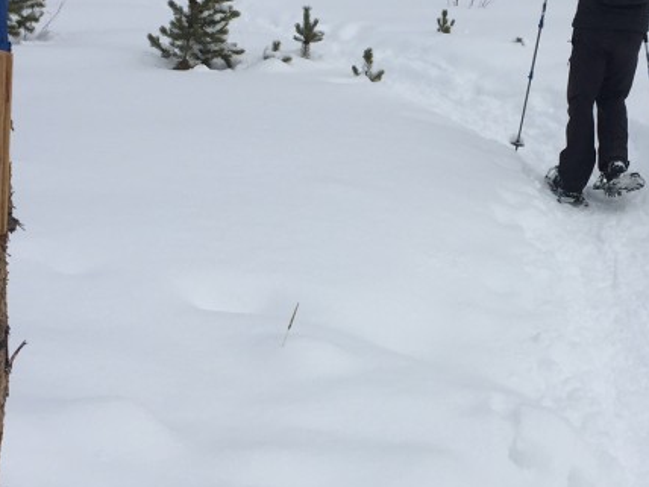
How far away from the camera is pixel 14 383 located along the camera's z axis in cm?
319

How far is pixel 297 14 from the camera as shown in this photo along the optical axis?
39.3 feet

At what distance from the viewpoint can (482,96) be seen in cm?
864

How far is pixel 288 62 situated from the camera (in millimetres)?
9584

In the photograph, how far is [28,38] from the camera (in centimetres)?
1031

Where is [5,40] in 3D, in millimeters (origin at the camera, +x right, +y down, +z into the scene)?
(-574, -371, 1524)

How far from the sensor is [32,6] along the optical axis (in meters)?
9.91

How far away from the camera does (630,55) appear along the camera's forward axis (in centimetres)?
572

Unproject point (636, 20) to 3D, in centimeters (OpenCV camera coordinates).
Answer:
(232, -166, 560)

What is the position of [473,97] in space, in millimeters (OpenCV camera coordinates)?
(1690, -1634, 8650)

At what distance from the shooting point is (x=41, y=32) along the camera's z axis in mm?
10306

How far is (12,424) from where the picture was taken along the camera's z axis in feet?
9.62
